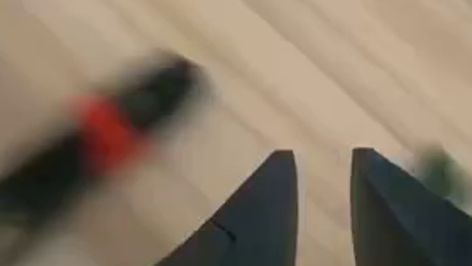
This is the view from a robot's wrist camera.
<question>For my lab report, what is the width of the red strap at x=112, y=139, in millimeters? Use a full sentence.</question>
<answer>The breadth of the red strap at x=112, y=139 is about 18 millimeters.</answer>
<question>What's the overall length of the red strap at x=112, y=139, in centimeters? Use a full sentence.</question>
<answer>In real life, the red strap at x=112, y=139 is about 2.9 centimeters long.</answer>
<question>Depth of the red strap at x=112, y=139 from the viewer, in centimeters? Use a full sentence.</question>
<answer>Along the camera's viewing axis, the red strap at x=112, y=139 is 23.0 centimeters out.</answer>
